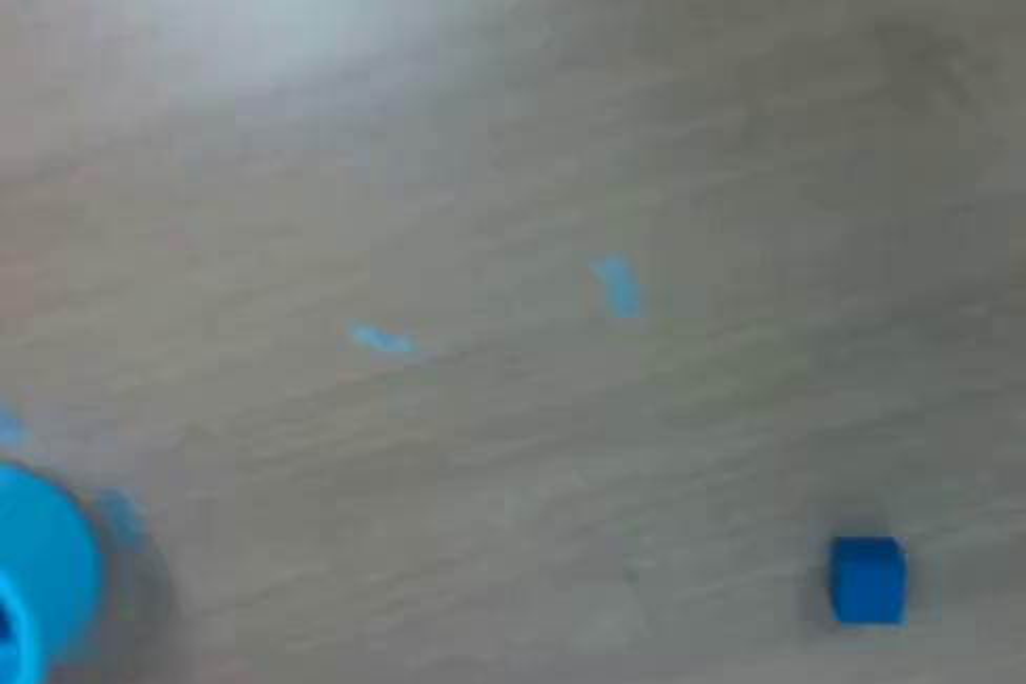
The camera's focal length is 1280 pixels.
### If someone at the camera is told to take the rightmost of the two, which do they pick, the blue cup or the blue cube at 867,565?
The blue cube

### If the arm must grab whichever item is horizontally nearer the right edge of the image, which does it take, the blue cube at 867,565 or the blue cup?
The blue cube

